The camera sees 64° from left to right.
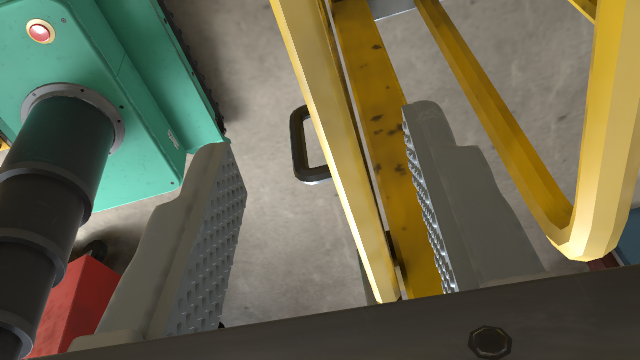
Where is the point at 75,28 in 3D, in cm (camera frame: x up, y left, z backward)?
(27.2, 43.8, -91.6)

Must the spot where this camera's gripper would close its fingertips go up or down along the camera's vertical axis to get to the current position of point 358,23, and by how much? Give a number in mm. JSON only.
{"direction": "up", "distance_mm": 133}

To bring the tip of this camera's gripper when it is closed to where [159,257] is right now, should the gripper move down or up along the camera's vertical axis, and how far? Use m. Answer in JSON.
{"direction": "down", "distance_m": 0.025}

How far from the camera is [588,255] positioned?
9.54 inches

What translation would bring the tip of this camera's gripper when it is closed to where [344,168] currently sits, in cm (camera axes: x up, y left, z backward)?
(-0.4, -0.9, -4.3)

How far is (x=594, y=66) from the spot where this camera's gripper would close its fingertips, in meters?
0.101

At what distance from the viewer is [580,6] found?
429 mm

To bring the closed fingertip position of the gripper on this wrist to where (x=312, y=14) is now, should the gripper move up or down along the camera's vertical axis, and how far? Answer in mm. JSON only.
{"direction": "up", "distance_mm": 41}

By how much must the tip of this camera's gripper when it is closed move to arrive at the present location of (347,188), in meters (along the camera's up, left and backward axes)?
(-0.012, -0.011, -0.051)

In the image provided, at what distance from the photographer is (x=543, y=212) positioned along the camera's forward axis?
0.285 meters

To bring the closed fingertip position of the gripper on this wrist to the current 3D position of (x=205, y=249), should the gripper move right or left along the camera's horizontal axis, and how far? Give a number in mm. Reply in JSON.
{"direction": "left", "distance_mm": 26}

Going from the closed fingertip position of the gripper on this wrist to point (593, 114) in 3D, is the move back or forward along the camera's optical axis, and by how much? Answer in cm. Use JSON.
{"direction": "forward", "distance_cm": 3.4}

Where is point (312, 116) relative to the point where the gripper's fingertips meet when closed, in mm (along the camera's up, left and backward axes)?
(14, 3, -28)

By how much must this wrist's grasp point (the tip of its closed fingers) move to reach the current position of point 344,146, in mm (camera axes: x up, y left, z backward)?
(4, -9, -36)

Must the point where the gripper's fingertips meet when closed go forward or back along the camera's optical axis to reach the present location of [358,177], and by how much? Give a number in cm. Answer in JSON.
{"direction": "forward", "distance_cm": 4.7}

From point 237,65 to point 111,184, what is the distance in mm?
412

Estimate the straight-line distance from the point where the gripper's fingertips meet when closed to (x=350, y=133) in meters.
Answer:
0.037

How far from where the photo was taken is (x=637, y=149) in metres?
0.192

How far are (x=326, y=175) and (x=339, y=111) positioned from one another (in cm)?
18.4

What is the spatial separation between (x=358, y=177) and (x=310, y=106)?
0.038 m
